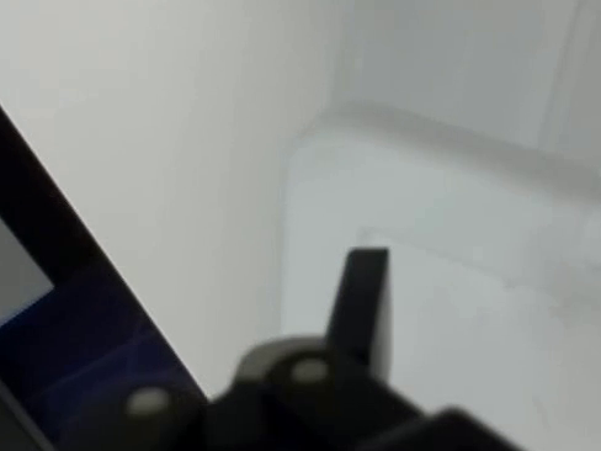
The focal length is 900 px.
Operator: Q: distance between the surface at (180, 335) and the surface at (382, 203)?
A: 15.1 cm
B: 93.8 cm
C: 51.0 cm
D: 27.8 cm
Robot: D
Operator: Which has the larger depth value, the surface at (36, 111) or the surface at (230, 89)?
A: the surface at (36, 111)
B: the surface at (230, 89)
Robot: A
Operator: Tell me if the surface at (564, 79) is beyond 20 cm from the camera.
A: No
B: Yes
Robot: B
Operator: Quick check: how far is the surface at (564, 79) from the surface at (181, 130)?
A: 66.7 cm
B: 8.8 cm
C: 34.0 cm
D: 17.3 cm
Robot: D
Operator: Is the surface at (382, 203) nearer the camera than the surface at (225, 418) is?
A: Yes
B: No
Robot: B
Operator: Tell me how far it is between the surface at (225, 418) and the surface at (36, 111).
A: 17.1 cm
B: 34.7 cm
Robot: B
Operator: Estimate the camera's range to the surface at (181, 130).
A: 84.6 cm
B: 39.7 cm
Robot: B
